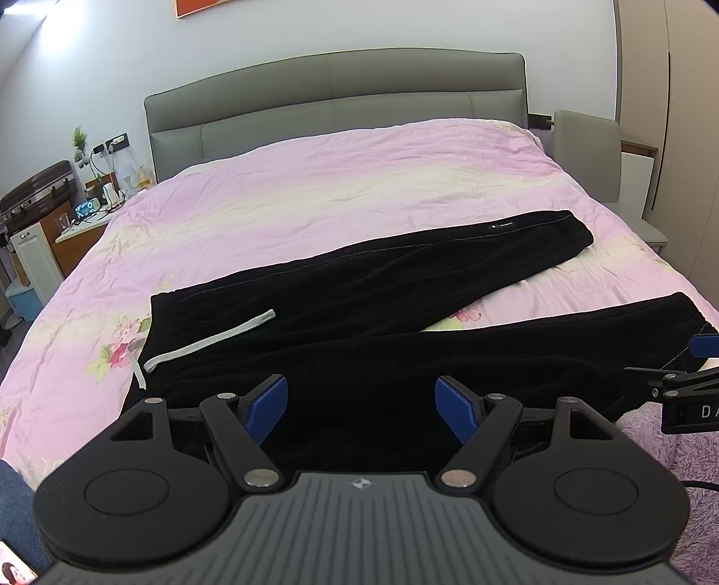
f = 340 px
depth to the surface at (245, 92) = 1.246m.
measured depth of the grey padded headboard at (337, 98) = 1.288m.
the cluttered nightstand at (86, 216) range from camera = 1.386m.
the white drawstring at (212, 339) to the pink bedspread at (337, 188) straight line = 0.590m.
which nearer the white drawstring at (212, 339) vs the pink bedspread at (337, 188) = The white drawstring.
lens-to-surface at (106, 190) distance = 1.462m.
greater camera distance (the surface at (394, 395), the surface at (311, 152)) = The surface at (311, 152).
